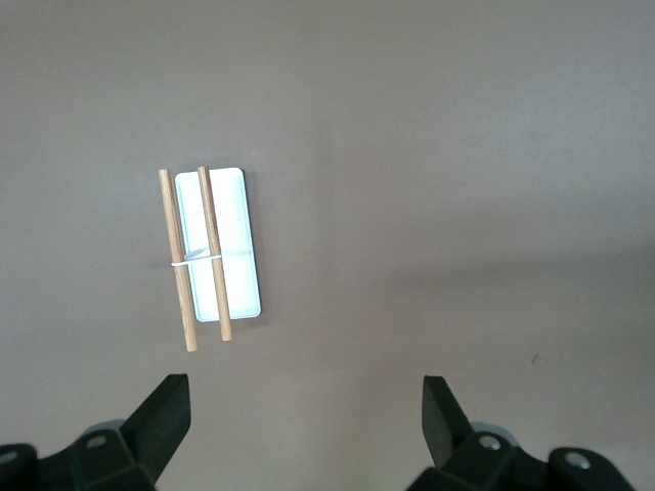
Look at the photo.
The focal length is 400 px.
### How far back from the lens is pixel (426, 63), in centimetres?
Maybe 60.0 cm.

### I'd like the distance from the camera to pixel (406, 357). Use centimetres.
It's 66.1 cm away.

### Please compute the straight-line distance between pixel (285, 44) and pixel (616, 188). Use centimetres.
Just about 56.4 cm.

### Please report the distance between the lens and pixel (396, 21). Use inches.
About 23.3 in from the camera.

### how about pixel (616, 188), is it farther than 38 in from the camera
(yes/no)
no

